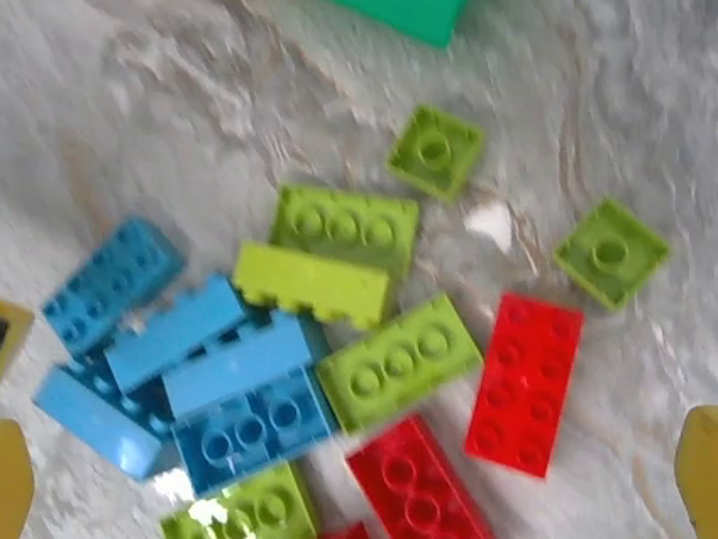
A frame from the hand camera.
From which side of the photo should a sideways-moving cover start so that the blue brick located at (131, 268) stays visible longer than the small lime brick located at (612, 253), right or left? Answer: Right
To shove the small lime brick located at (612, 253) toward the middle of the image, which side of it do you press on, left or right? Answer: Right
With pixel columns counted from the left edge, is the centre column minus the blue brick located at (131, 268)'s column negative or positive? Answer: Positive
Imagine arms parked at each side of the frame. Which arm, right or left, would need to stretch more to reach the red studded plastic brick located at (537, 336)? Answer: Left
